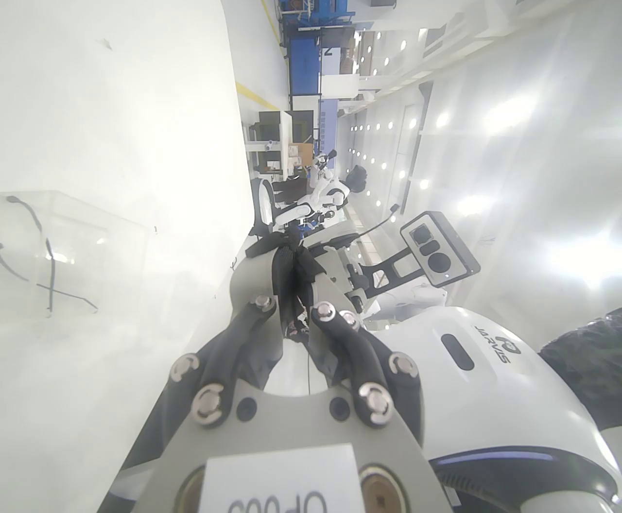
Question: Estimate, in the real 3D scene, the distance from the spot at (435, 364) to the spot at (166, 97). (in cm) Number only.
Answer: 62.4

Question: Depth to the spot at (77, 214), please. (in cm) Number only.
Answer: 20.9

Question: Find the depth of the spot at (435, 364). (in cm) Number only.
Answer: 37.6

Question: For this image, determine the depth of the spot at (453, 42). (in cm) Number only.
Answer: 384.5

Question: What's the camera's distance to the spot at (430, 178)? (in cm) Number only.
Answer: 491.9

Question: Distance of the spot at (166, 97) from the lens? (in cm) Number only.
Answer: 33.9

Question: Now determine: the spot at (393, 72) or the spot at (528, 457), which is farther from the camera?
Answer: spot at (393, 72)

